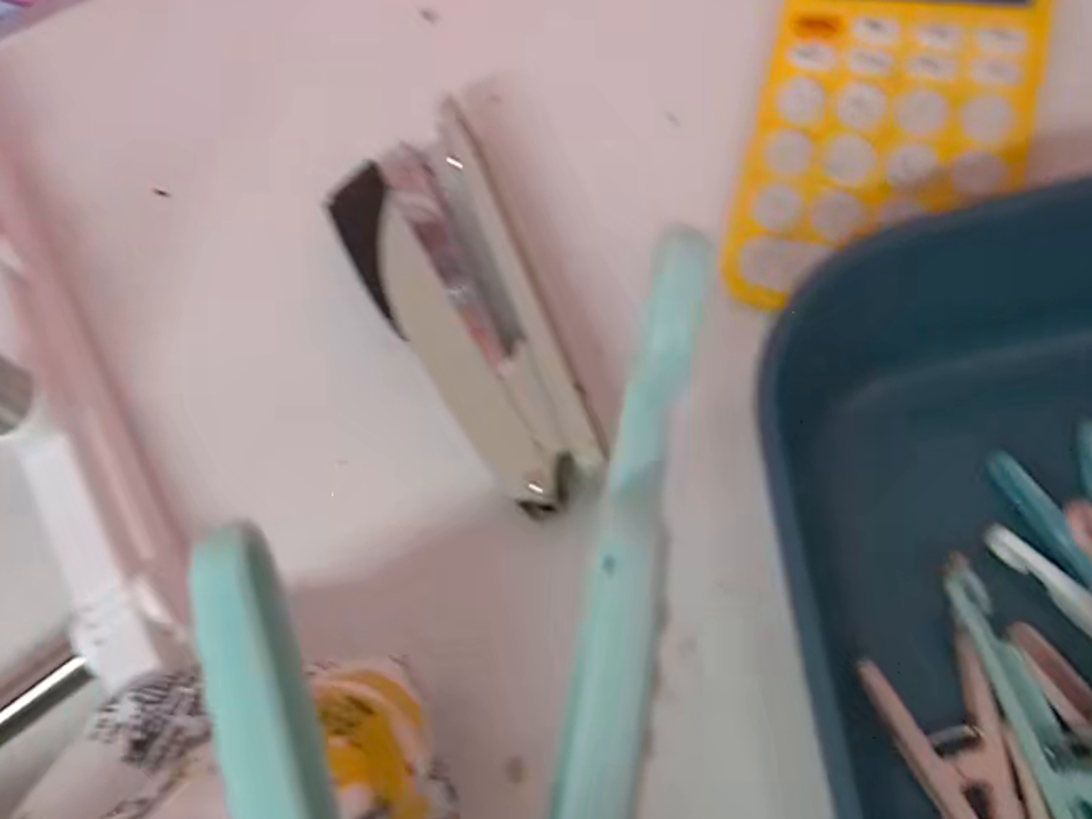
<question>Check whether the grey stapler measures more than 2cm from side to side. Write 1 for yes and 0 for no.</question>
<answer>1</answer>
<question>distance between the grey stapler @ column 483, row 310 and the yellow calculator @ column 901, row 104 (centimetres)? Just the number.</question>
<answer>15.9</answer>
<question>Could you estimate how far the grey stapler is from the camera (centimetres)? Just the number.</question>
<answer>39.5</answer>
